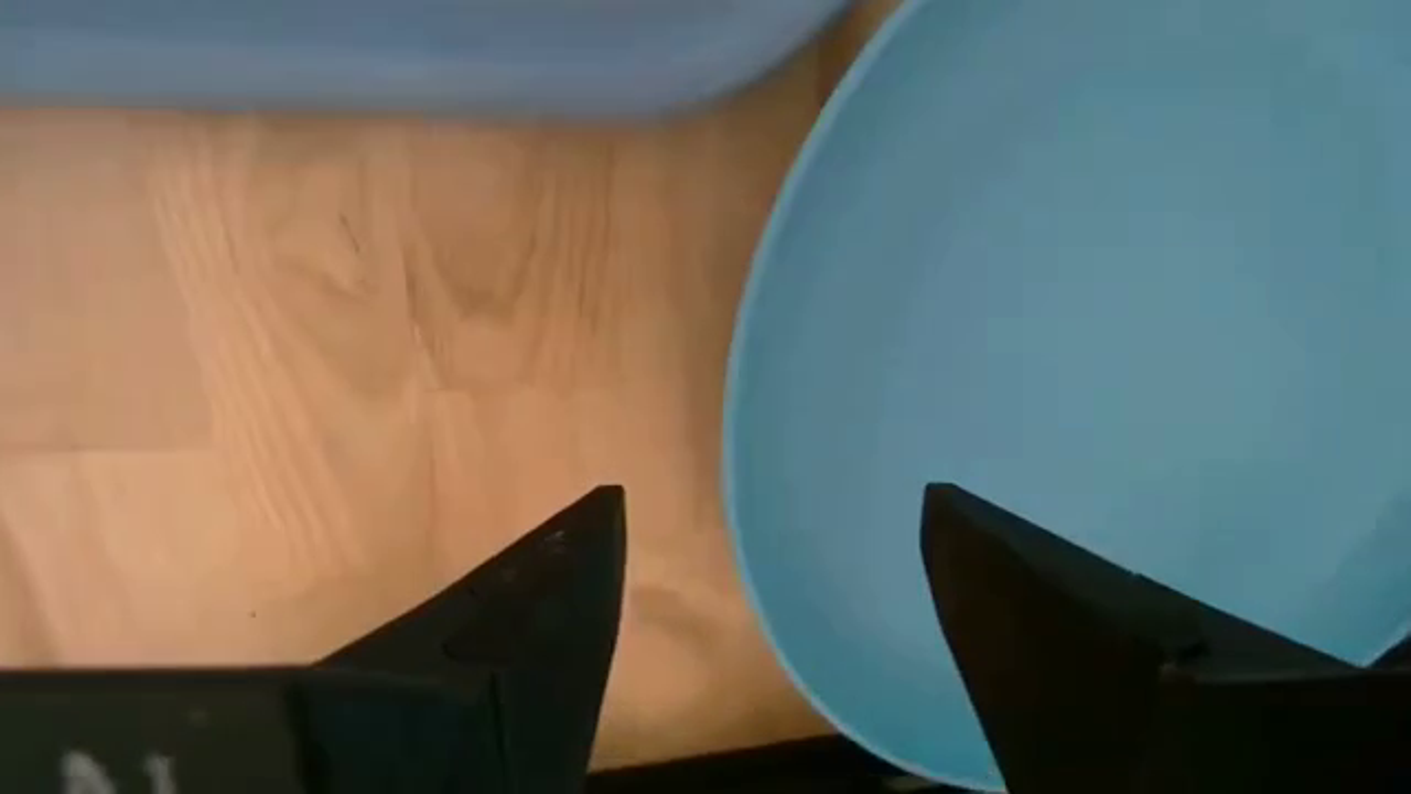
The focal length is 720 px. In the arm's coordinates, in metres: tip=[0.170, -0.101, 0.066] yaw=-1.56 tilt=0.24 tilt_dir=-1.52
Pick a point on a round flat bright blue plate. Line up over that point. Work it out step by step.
Round flat bright blue plate: at (1105, 351)
Where the gripper would land: (683, 384)
Error right in the image ~ 0.120 m
Error up in the image ~ 0.002 m
Image right, in the arm's axes = (cos(yaw), sin(yaw)) = (cos(-1.56), sin(-1.56)) = (0.011, -1.000)
Image up, in the arm's axes = (-sin(yaw), cos(yaw)) = (1.000, 0.011)
Move = error right * image right + error up * image up = 0.120 * (0.011, -1.000) + 0.002 * (1.000, 0.011) = (0.003, -0.120) m
Target = tip + move = (0.170, -0.101) + (0.003, -0.120) = (0.173, -0.221) m
Distance to move = sqrt(0.003**2 + (-0.120)**2) = 0.120 m
Lined up to begin with (within 0.02 m)? 0.120 >= 0.02, so no
